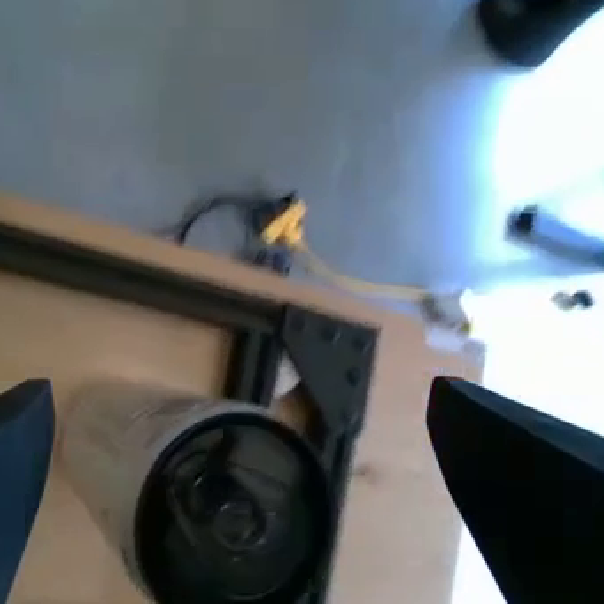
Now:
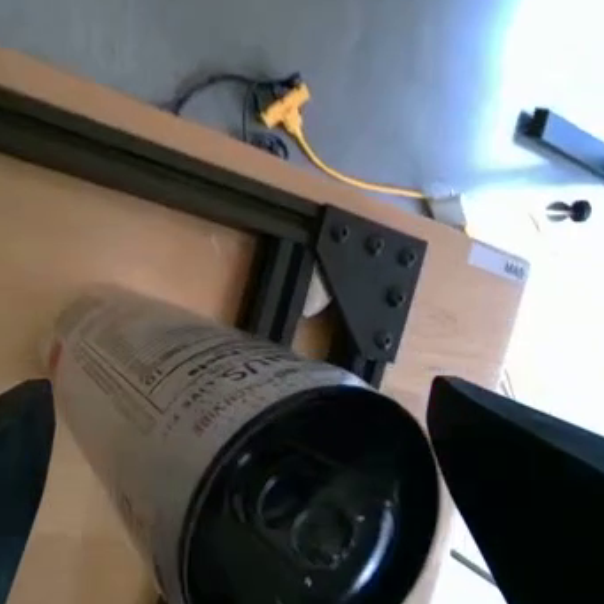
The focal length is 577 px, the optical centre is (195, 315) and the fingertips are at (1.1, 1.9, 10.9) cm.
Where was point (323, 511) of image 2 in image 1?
[240, 505]
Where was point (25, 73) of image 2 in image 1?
[41, 216]
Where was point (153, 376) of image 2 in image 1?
[131, 424]
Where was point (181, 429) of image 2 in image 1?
[136, 449]
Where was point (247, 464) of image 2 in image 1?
[185, 468]
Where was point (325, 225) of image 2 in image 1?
[287, 319]
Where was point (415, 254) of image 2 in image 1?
[369, 339]
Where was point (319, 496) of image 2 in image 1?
[237, 495]
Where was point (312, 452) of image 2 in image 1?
[234, 462]
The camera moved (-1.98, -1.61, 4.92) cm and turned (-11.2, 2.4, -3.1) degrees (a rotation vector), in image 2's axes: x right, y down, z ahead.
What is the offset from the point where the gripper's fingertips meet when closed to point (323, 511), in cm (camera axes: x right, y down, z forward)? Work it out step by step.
Match in image 1: (240, 505)
Lens distortion: small
Without the rotation = (240, 505) rotated by (11.2, -2.4, 3.1) degrees = (207, 387)
Disparity in y = 387 − 511 = -124 px
Pixels from centre = 387 − 315 = 72 px
Depth = (focal length × move down − pixels from centre × move ahead) / disparity = (577 × (-1.61) − 72 × 4.92) / (-124) = (-928.97 − 354.24) / (-124) = -1283.21 / (-124) = 10.3 cm
Right of the camera = (x − centre x) × depth / focal length = (323 − 195) × 10.3 / 577 = 2.3 cm
Down from the camera = (y − centre y) × depth / focal length = (511 − 315) × 10.3 / 577 = 3.5 cm
From the fingertips = (right, down, depth) − fingertips = (2.3, 3.5, 10.3) − (1.1, 1.9, 10.9) = (1.2, 1.6, -0.6) cm
Between the fingers? maybe
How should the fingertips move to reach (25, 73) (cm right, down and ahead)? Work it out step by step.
Match in image 1: (41, 216)
Lens distortion: small, but the parallax is too slight for a reliable depth
Depth ≈ 20.7 cm
Right of the camera = (x − centre x) × depth / focal length = (25 − 195) × 20.7 / 577 = -6.1 cm
Down from the camera = (y − centre y) × depth / focal length = (73 − 315) × 20.7 / 577 = -8.7 cm
From the fingertips = (right, down, depth) − fingertips = (-6.1, -8.7, 20.7) − (1.1, 1.9, 10.9) = (-7.2, -10.6, 9.8) cm
Between the fingers? no
